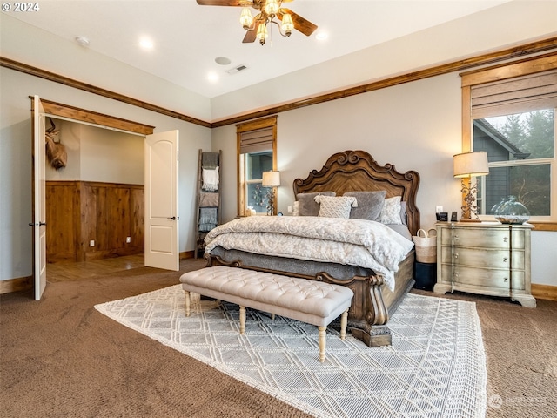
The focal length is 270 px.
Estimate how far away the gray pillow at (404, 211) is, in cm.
381.7
